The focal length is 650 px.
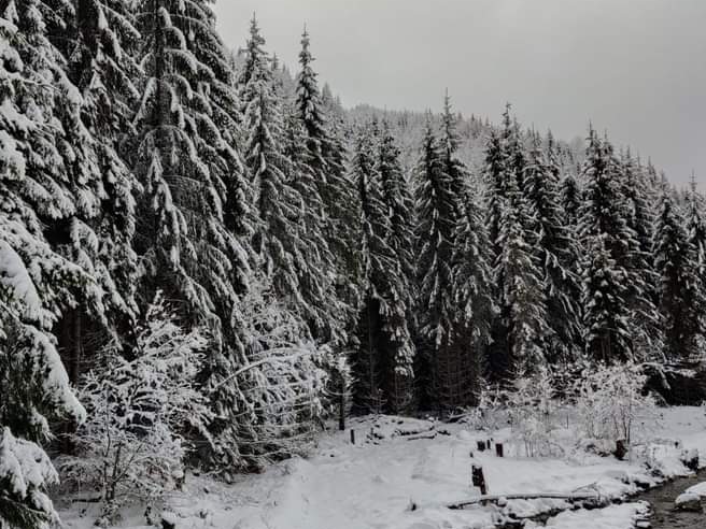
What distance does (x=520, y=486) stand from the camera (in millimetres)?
19891

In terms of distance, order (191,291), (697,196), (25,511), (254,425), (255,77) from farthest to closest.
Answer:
(697,196), (255,77), (254,425), (191,291), (25,511)

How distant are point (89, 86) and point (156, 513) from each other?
418 inches

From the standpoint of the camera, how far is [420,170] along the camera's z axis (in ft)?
143

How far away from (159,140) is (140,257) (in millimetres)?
3824

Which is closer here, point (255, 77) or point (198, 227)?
point (198, 227)

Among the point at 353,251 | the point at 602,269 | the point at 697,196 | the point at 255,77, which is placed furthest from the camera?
the point at 697,196

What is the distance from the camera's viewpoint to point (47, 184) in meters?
12.6

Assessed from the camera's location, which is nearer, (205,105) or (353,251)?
(205,105)

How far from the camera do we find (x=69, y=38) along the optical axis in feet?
54.4

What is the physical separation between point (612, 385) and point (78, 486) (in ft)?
66.7

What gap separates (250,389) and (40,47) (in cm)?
1194

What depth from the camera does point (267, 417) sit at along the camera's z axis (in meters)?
21.8

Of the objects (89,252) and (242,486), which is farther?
(242,486)

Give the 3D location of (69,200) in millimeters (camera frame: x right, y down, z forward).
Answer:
(-5820, -1297, 12577)

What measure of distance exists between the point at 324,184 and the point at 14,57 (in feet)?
75.7

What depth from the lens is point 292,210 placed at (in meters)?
28.3

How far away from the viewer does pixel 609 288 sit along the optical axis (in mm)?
42028

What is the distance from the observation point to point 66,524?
13386 millimetres

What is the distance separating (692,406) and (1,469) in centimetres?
4539

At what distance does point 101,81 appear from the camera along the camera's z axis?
54.2 feet

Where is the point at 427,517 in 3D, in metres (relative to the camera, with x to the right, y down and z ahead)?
(1.71, 6.06, 16.67)

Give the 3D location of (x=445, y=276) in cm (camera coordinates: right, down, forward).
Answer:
(559, 67, 4195)
